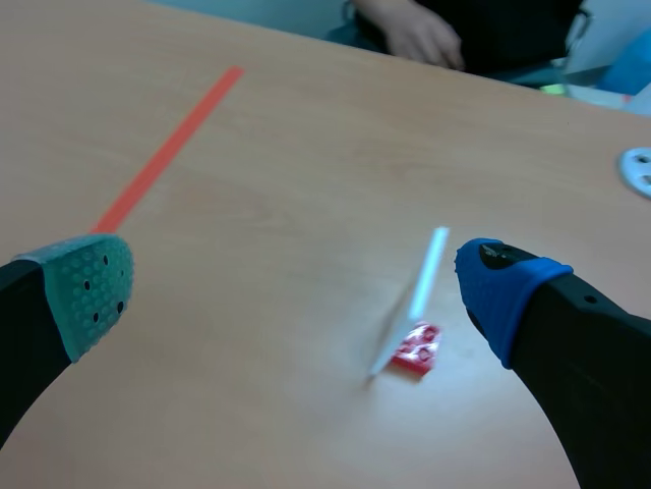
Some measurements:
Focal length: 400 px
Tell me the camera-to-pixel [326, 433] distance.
Roughly 26.3 cm.
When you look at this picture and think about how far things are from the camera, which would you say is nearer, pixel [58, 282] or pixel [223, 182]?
Pixel [58, 282].
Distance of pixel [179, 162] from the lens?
Roughly 39.2 cm.
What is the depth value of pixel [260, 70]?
Roughly 48.0 cm.
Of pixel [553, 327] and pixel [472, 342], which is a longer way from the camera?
Pixel [472, 342].
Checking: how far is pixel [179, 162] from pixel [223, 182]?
Roughly 5.3 cm.
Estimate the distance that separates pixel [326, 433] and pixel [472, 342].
Roughly 12.7 cm.
